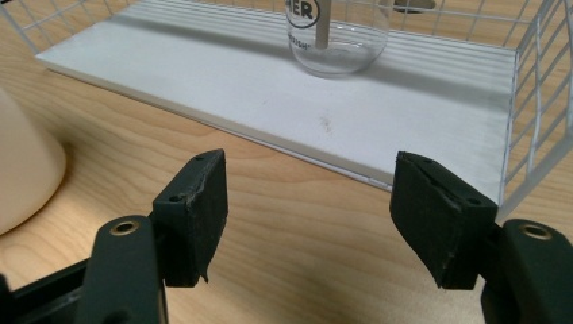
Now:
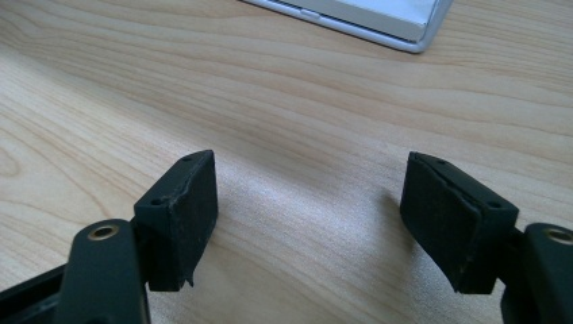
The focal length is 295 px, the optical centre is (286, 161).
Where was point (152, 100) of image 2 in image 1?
[239, 277]
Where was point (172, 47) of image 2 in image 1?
[253, 216]
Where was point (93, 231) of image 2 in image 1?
on the gripper
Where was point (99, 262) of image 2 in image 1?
on the gripper
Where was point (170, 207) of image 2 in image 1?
on the gripper
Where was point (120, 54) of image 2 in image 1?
hidden
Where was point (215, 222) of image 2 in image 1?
on the gripper
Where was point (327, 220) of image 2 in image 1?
out of view
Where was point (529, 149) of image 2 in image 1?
out of view
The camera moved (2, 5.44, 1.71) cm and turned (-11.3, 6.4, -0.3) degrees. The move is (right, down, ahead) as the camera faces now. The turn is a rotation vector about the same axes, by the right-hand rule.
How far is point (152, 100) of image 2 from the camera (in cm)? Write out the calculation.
Match in image 1: (239, 277)
Lens distortion: small
Corrected for the turn = (239, 277) rotated by (11.3, -6.4, 0.3) degrees = (208, 215)
Shift in y = 215 - 100 = 115 px
Pixels from centre = 215 - 161 = 54 px
Depth = (focal length * move down - pixels from centre * move ahead) / shift = (295 * 5.44 - 54 * 1.71) / 115 = (1604.8 - 92.34) / 115 = 1512.46 / 115 = 13.2 cm
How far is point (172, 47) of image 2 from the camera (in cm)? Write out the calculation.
Match in image 1: (253, 216)
Lens distortion: small
Corrected for the turn = (253, 216) rotated by (11.3, -6.4, 0.3) degrees = (220, 157)
Shift in y = 157 - 47 = 110 px
Pixels from centre = 157 - 161 = -4 px
Depth = (focal length * move down - pixels from centre * move ahead) / shift = (295 * 5.44 - (-4) * 1.71) / 110 = (1604.8 - (-6.84)) / 110 = 1611.64 / 110 = 14.7 cm
